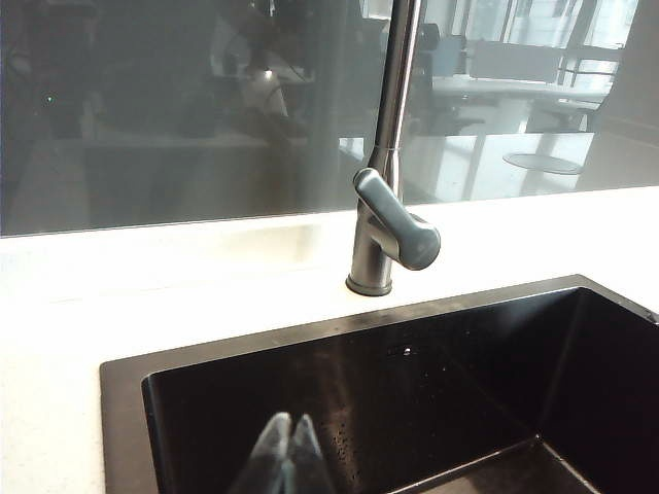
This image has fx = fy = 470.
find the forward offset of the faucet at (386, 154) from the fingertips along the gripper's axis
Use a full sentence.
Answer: Measured along the approach axis, the fingertips are short of the faucet at (386, 154) by 33.5 cm.
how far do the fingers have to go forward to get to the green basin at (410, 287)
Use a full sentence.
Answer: I don't see the green basin anywhere in the frame.
